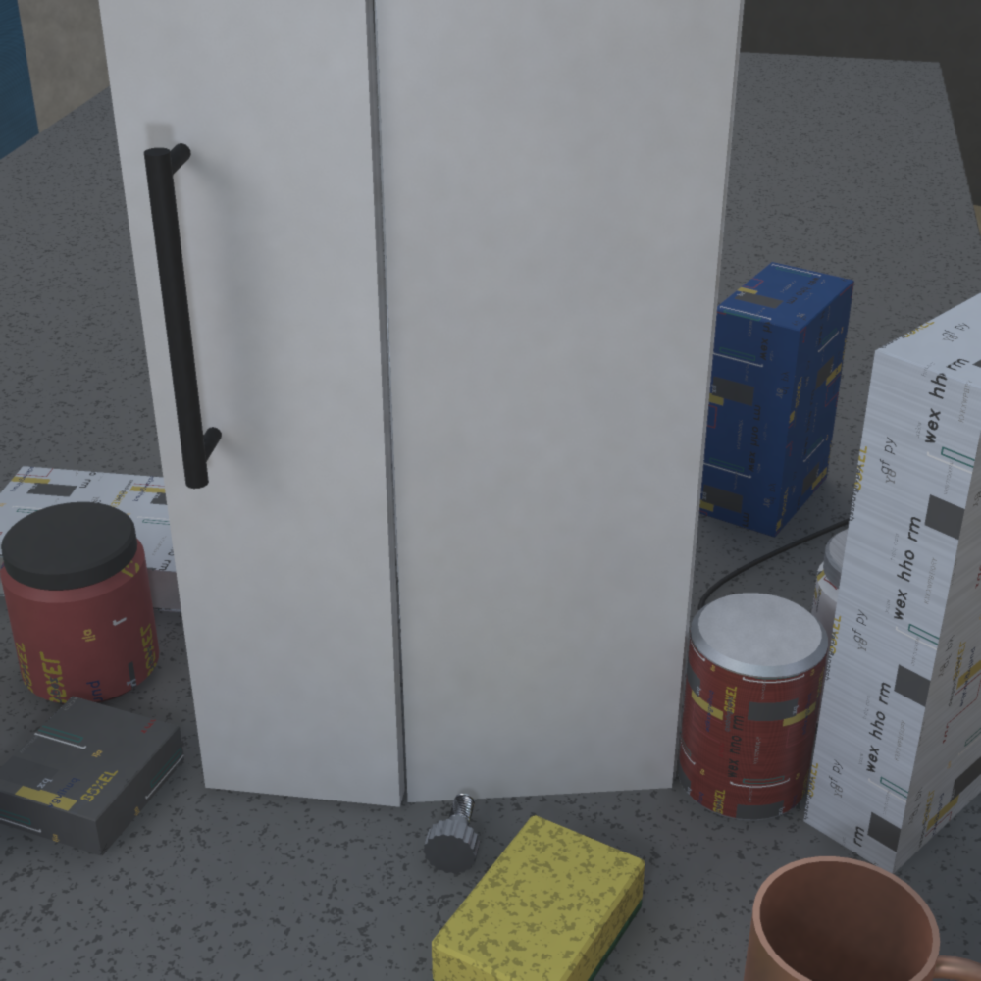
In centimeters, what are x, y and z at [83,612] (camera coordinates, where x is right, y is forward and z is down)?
(-24.1, 86.6, 7.2)

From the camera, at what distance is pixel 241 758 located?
824 mm

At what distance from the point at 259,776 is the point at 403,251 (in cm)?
33.2

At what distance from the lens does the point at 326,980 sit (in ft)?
2.384

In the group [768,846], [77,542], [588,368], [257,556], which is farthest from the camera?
[77,542]

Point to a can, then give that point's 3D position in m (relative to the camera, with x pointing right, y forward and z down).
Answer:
[750,705], at (0.138, 0.774, 0.114)

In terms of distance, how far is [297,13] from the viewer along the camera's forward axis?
60.2 cm

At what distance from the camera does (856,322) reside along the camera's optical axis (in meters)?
1.387

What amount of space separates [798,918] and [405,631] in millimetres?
243

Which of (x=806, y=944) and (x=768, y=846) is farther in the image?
(x=768, y=846)

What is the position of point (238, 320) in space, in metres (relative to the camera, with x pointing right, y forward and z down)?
(-0.117, 0.680, -0.079)

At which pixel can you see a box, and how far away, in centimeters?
(773,395), 101.6 centimeters

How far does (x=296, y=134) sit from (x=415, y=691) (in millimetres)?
311

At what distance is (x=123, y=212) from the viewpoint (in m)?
1.635

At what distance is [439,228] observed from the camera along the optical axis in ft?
2.151

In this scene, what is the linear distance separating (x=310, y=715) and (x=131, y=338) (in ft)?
2.159

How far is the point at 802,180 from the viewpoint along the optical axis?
1.727m

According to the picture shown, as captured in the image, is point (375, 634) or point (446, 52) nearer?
point (446, 52)

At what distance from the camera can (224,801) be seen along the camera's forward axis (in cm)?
83.4
